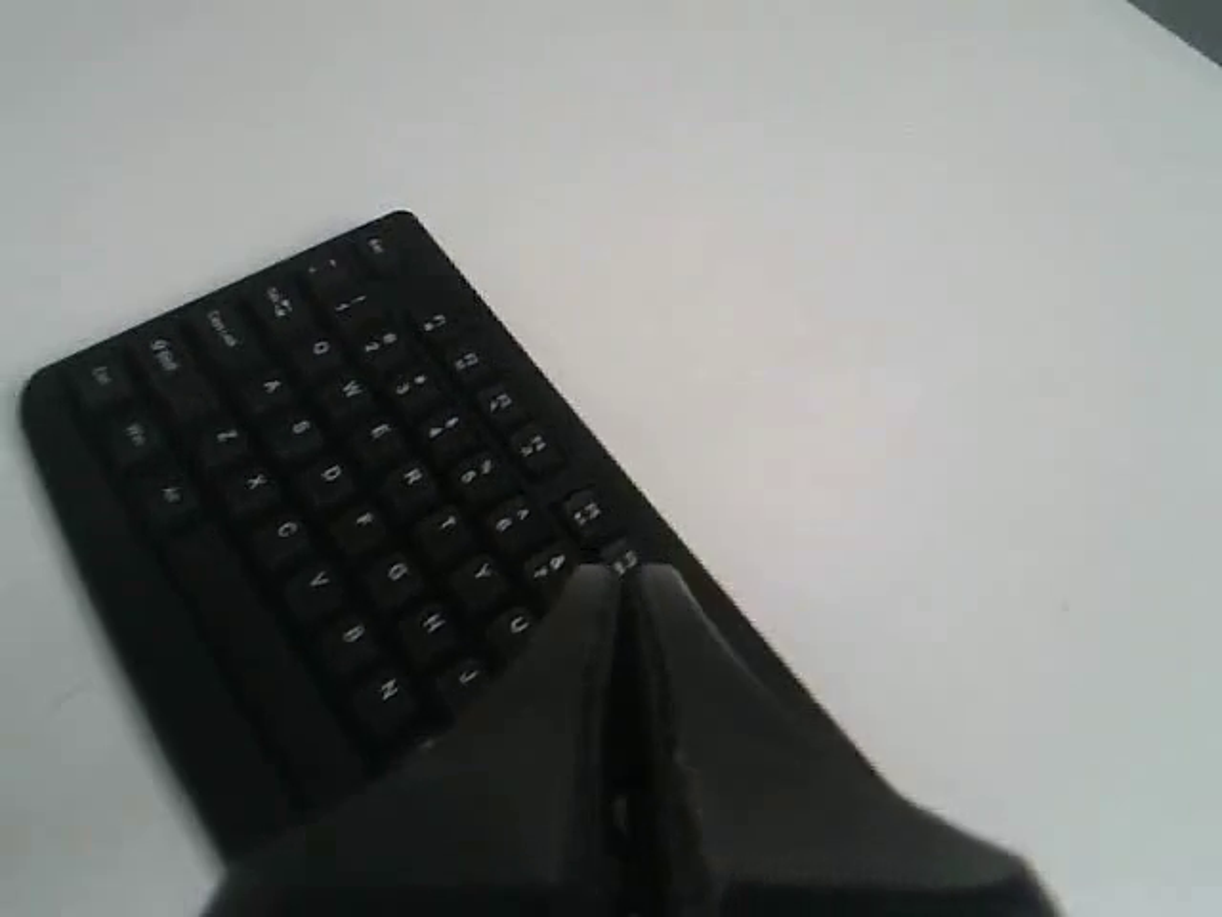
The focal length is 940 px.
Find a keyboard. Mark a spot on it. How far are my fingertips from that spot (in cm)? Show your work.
Where the fingertips would meet: at (622, 685), depth: about 12.0 cm
Keyboard: at (329, 495), depth: about 27.2 cm
Ahead = object depth - fingertip depth = 27.2 - 12.0 = 15.2 cm
Right of the fingertips: about -8.3 cm
Down from the fingertips: about -1.2 cm
Straight-line distance = sqrt(ahead^2 + right^2 + down^2) = sqrt(15.2^2 + (-8.3)^2 + (-1.2)^2) = 17.4 cm
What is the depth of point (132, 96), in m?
0.373
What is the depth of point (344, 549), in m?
0.264
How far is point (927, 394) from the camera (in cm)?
34.3
